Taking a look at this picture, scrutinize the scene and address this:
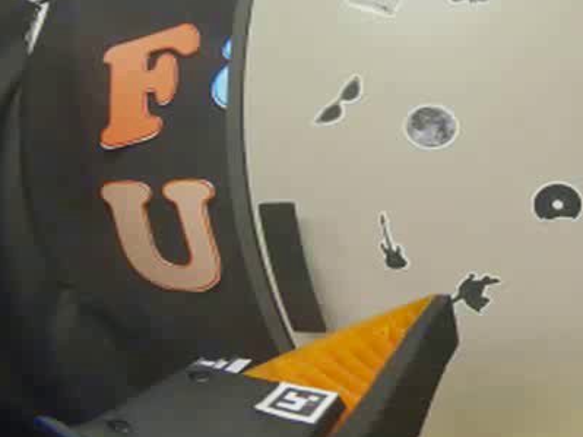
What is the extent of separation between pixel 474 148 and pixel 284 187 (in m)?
0.177

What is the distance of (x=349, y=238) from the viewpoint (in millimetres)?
425

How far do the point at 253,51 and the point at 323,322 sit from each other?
0.288 metres

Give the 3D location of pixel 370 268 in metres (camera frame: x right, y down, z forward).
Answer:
(0.068, 0.049, 0.421)

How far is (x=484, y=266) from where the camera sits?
15.42 inches

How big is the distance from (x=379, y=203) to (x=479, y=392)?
0.223 m

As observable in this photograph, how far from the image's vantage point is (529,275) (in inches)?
14.98

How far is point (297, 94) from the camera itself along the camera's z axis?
1.426ft

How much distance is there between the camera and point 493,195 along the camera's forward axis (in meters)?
0.386

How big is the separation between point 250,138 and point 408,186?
0.156 metres

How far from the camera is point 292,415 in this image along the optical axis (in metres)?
0.094

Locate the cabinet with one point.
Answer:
[460, 205]

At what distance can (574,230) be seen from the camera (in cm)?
36.6

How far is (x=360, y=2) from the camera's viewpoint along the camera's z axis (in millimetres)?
420

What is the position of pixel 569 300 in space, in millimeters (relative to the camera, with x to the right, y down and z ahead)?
(236, 92, 371)
